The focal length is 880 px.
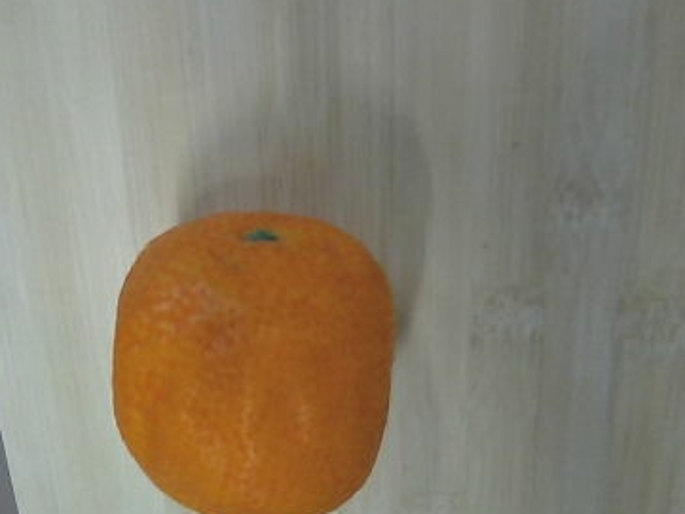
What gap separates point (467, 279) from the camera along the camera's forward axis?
9.46 inches

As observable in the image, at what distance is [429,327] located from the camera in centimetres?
24.6

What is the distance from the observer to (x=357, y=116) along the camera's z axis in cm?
22.8

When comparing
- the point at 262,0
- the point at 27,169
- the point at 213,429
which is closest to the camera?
the point at 213,429

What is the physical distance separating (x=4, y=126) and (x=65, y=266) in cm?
4.3

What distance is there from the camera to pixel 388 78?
22.5cm

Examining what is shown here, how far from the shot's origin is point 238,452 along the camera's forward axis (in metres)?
0.191

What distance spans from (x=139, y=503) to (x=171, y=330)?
11.1 cm

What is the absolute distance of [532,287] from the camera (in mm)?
240

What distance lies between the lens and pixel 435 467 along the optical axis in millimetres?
262

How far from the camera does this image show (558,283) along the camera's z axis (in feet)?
0.782

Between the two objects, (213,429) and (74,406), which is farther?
(74,406)

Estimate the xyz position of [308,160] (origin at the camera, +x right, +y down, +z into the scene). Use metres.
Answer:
(-0.009, -0.025, 0.233)

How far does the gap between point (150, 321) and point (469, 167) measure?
90mm

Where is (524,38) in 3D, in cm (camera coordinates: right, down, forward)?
(4.3, -5.1, 21.8)

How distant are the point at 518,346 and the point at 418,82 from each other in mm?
77

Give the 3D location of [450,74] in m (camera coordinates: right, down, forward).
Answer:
(0.026, -0.044, 0.223)

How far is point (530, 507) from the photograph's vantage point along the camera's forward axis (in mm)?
263

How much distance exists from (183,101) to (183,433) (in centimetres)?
8.9

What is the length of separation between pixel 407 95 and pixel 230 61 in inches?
1.79

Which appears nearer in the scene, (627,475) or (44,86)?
(44,86)

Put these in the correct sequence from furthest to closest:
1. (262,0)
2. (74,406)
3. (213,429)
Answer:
(74,406) > (262,0) > (213,429)

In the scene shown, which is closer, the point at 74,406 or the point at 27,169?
the point at 27,169
